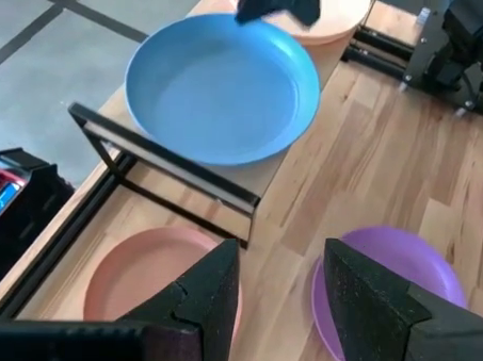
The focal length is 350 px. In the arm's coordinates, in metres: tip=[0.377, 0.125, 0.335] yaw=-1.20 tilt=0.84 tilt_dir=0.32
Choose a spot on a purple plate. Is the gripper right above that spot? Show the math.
Purple plate: at (396, 248)
Spot straight below the gripper: (247, 344)
Gap right in the image ≈ 0.200 m
Gap up in the image ≈ 0.121 m
Image right, in the arm's axes = (cos(yaw), sin(yaw)) = (cos(-1.20), sin(-1.20)) = (0.362, -0.932)
Image up, in the arm's axes = (-sin(yaw), cos(yaw)) = (0.932, 0.362)
Move = gap right × image right + gap up × image up = 0.200 × (0.362, -0.932) + 0.121 × (0.932, 0.362) = (0.185, -0.143) m
Goal = tip + move = (0.377, 0.125) + (0.185, -0.143) = (0.562, -0.018) m
Length of the move = √(0.185² + (-0.143)²) = 0.234 m
Lined up (within 0.02 m)? 0.234 ≥ 0.02, so no
